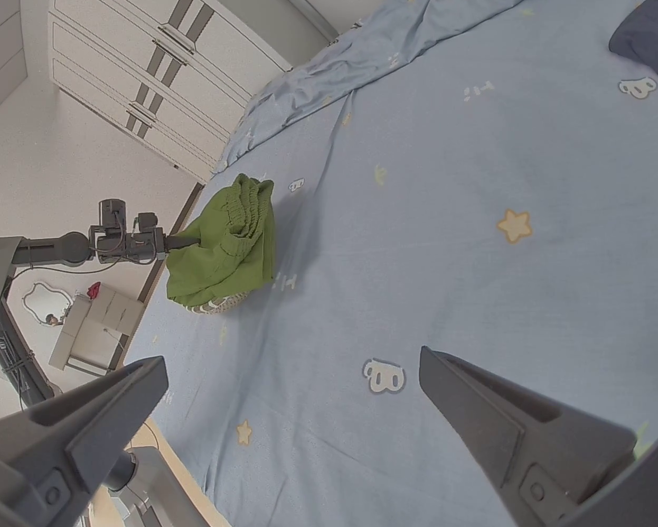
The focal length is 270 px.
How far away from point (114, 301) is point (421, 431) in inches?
132.33

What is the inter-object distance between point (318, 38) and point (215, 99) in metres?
0.718

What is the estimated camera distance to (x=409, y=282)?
312 millimetres

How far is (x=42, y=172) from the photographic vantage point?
6.434 ft

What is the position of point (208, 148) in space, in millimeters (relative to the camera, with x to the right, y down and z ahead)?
(-896, -855, 1819)

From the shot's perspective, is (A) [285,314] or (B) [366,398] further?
(A) [285,314]

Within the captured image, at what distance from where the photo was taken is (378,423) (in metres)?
0.260

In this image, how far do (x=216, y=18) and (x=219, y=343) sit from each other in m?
1.359

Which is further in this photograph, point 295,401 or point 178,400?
point 178,400

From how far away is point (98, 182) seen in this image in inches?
95.27

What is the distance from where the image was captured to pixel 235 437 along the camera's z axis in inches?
14.37

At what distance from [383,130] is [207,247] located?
393 mm

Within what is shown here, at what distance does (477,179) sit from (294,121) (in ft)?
2.176

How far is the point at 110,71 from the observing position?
1179 millimetres

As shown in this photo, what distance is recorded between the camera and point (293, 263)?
467 mm

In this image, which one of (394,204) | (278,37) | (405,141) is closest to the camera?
(394,204)

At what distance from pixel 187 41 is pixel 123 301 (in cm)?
277.3

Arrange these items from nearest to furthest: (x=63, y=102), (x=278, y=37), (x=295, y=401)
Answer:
1. (x=295, y=401)
2. (x=278, y=37)
3. (x=63, y=102)

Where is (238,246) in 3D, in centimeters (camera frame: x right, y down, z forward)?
(-13.7, -2.4, 40.3)

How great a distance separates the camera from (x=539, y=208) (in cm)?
23.9

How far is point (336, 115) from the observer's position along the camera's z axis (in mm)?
621

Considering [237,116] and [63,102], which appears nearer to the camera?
[237,116]

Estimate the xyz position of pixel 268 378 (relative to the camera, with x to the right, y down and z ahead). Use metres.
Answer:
(-0.084, 0.169, 0.383)
